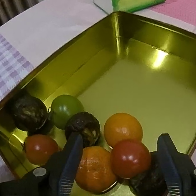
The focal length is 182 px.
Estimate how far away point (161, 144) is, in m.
0.105
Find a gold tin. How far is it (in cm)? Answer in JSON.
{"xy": [59, 58], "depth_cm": 21.2}
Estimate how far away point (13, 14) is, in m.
0.953
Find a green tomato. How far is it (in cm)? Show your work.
Pixel: (67, 111)
Edge pixels: (51, 121), (76, 98)
Size in the image = sqrt((76 - 51)^2 + (121 - 98)^2) = 34 px
Physical size ≈ 3.5 cm
Depth = focal length * physical size / size in the image = 182 * 3.5 / 34 = 18.7 cm
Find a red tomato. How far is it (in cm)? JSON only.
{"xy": [40, 148], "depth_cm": 15.3}
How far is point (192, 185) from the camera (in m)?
0.069
